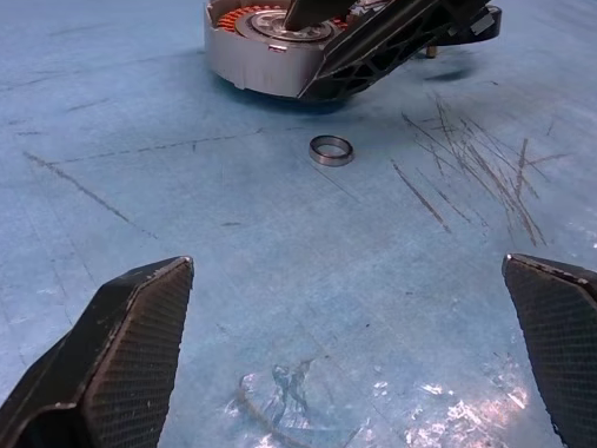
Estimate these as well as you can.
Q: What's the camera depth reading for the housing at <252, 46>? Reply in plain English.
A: Around 0.220 m.
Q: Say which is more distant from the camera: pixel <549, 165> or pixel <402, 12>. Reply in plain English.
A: The more distant is pixel <549, 165>.
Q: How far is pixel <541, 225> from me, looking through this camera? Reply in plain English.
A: 0.199 m, roughly.
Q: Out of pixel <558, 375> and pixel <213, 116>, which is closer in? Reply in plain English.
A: Pixel <558, 375>, I think.
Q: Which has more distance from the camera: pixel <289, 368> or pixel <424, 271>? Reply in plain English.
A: Pixel <424, 271> is further away.
